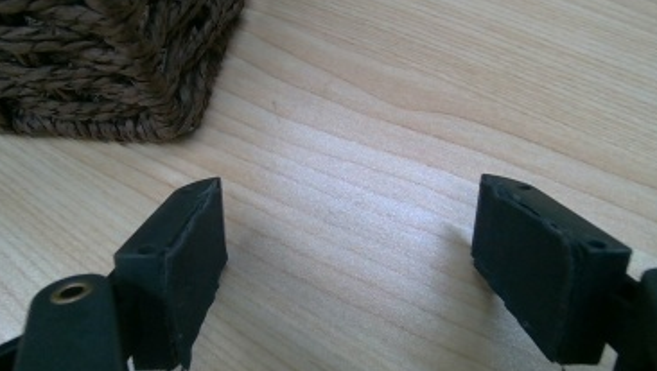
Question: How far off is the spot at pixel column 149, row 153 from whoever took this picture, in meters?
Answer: ~0.144 m

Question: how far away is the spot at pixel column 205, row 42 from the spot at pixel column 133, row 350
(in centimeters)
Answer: ~11.7 cm

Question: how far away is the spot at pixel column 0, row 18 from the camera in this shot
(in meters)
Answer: ~0.105 m

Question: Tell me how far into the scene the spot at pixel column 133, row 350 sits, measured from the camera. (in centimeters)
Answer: ~6.7 cm

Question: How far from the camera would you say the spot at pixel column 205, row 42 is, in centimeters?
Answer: ~14.8 cm

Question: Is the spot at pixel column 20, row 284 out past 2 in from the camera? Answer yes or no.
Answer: yes

